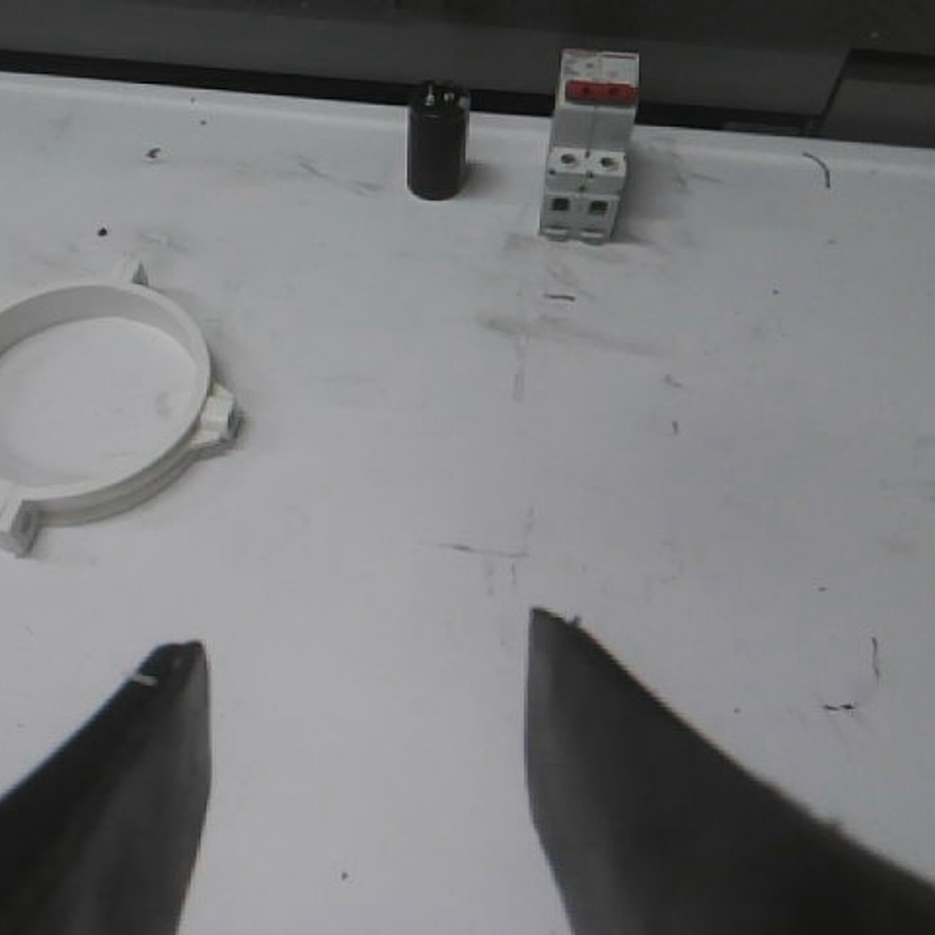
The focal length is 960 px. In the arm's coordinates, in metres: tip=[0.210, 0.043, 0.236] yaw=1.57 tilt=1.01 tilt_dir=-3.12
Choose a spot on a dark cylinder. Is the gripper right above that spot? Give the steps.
Dark cylinder: pixel (441, 102)
Going straight down, the gripper lands: below the picture
Error right in the picture ≈ 0.032 m
Error up in the picture ≈ 0.364 m
Picture right, in the arm's axes = (cos(yaw), sin(yaw)) = (cos(1.57), sin(1.57)) = (0.001, 1.000)
Picture up, in the arm's axes = (-sin(yaw), cos(yaw)) = (-1.000, 0.001)
Move = error right × picture right + error up × picture up = 0.032 × (0.001, 1.000) + 0.364 × (-1.000, 0.001) = (-0.364, 0.032) m
New position = tip + move = (0.210, 0.043) + (-0.364, 0.032) = (-0.154, 0.075) m
Distance to move = √((-0.364)² + 0.032²) = 0.365 m
Lined up (within 0.02 m)? 0.365 ≥ 0.02, so no
